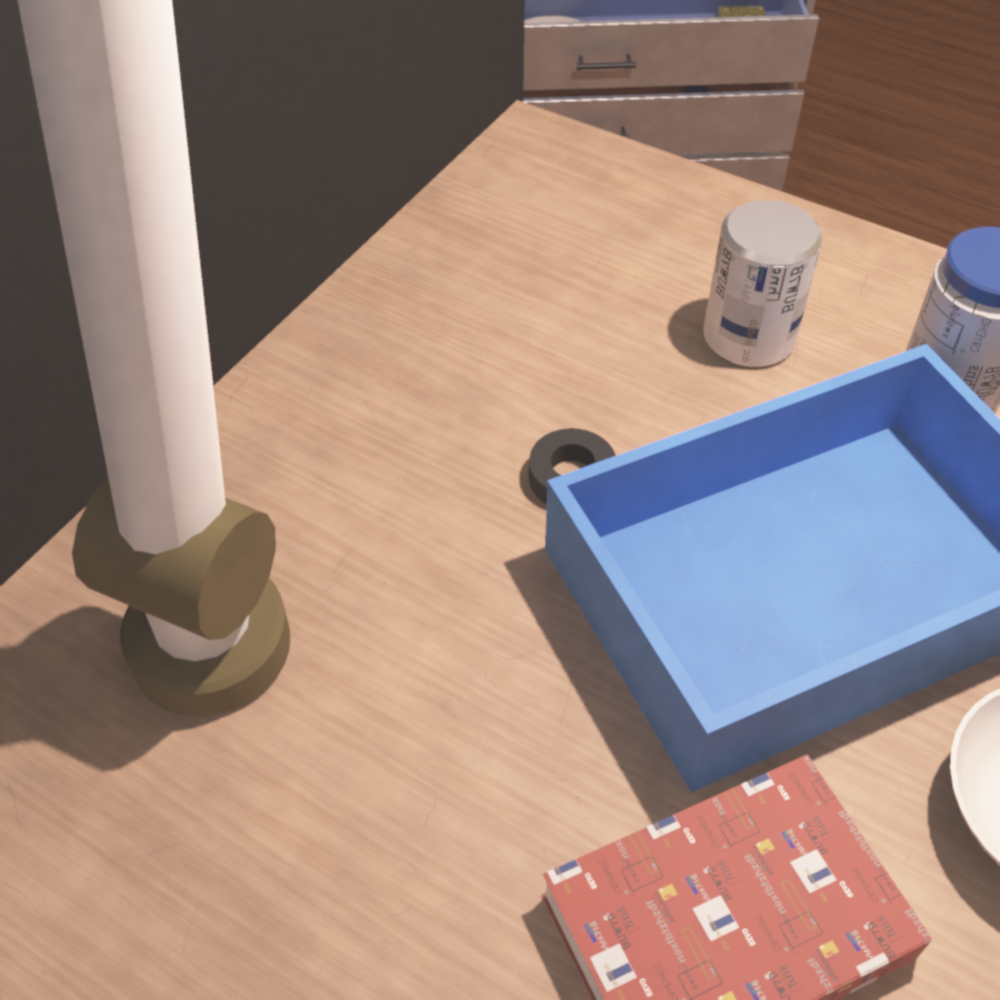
1. Determine the physical width of the can.
approximately 7.2 cm
2. What does the can measure lengthwise?
approximately 12.6 cm
3. What's the distance to the can from the camera position?
approximately 87.4 cm
